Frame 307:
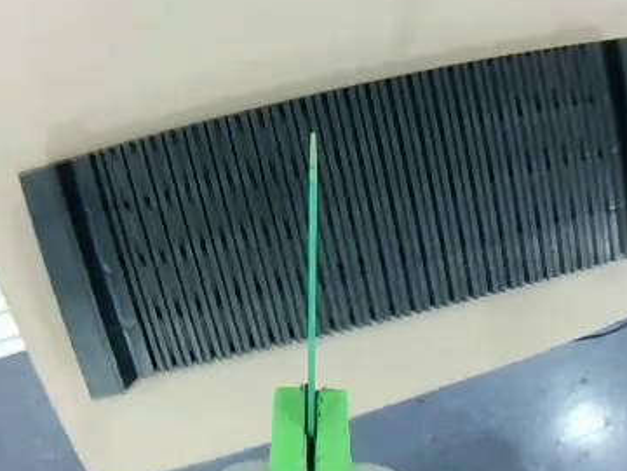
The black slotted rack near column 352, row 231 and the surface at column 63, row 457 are 135.0 cm apart.
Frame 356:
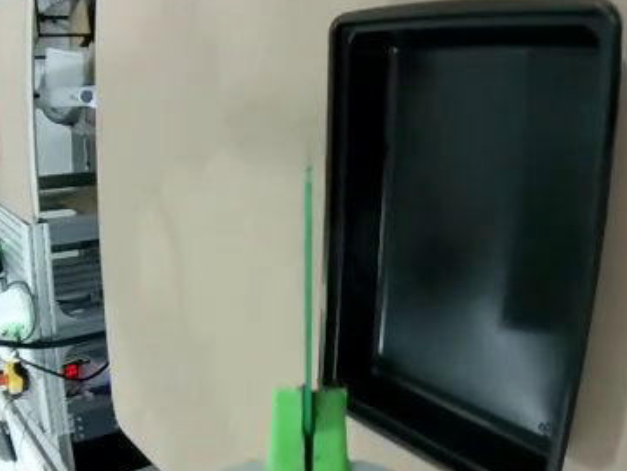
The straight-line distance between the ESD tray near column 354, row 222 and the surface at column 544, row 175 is 9.6 cm.
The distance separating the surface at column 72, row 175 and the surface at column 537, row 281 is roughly 238.8 cm.
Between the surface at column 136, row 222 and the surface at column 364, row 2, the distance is 31.8 cm.
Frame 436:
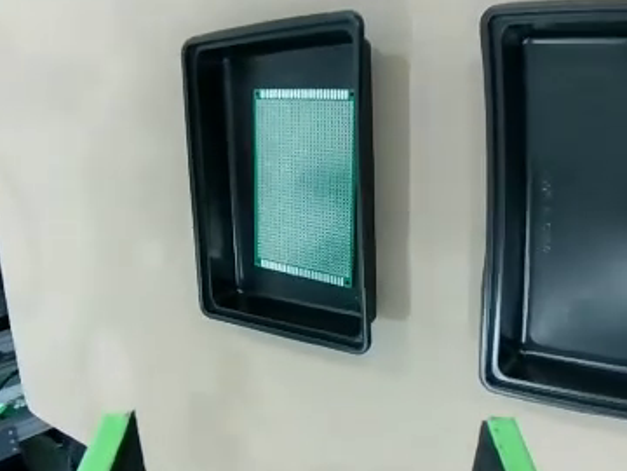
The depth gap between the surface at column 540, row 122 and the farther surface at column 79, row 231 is 26.2 cm.
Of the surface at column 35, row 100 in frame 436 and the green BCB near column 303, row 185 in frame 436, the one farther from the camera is the surface at column 35, row 100 in frame 436.
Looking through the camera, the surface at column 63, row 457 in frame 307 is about 146.7 cm away.
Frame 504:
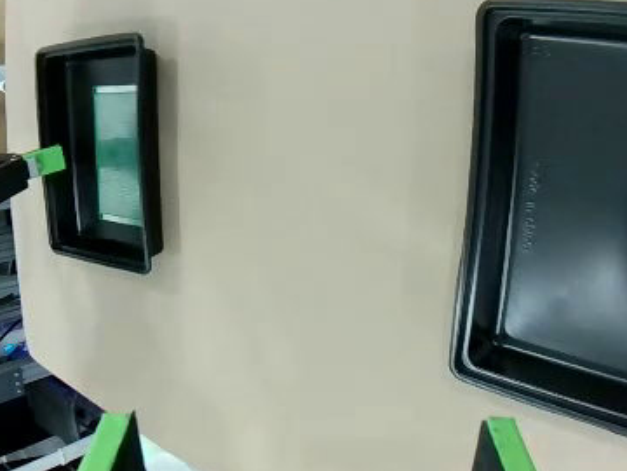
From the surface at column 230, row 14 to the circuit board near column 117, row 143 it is 16.6 cm.
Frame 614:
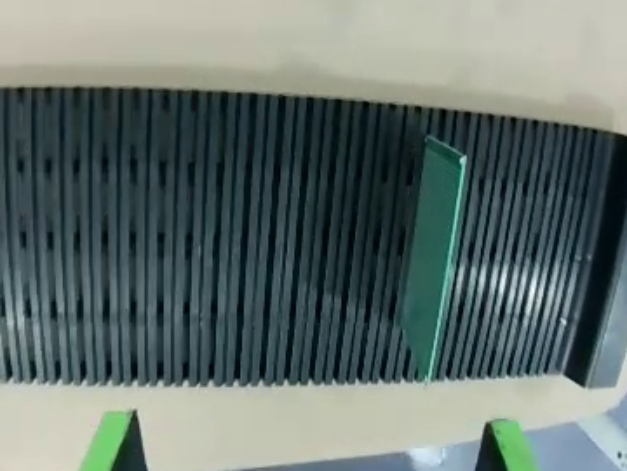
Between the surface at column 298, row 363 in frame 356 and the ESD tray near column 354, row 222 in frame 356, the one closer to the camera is the ESD tray near column 354, row 222 in frame 356.
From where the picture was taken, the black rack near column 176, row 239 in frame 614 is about 34.4 cm away.
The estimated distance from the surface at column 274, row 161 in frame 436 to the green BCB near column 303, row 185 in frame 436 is 2.8 cm.
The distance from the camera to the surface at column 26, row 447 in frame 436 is 216.4 cm.
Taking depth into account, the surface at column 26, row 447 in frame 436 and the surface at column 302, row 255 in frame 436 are 224.0 cm apart.
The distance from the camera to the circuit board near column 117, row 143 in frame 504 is 51.1 cm.
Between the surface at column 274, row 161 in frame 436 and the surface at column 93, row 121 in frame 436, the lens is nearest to the surface at column 274, row 161 in frame 436.
